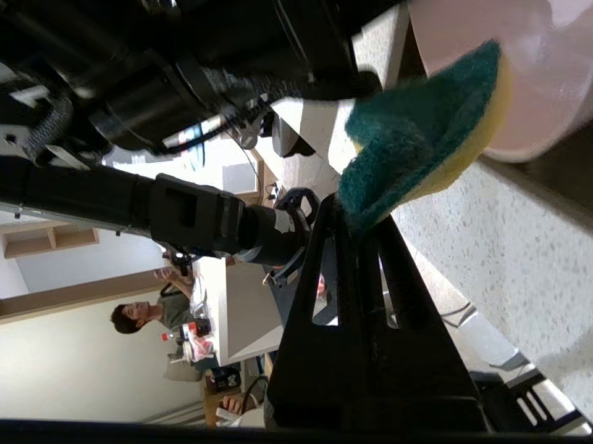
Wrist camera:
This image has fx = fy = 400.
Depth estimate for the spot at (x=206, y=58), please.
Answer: 0.197 metres
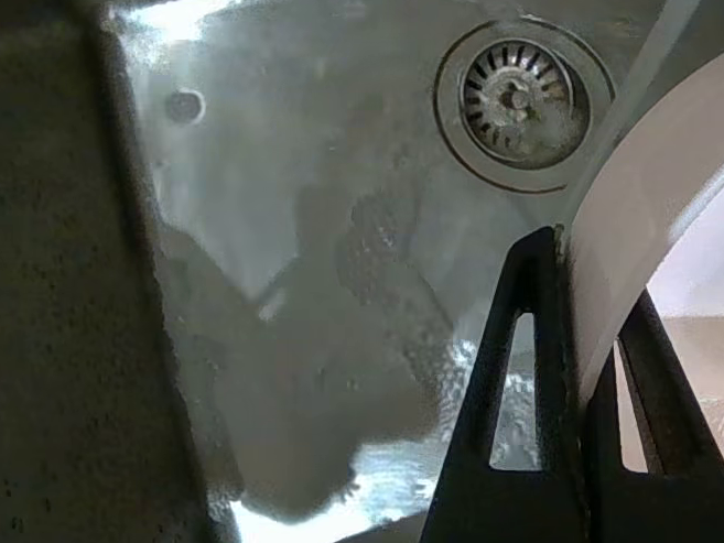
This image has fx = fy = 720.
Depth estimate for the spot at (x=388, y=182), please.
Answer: 0.428 metres
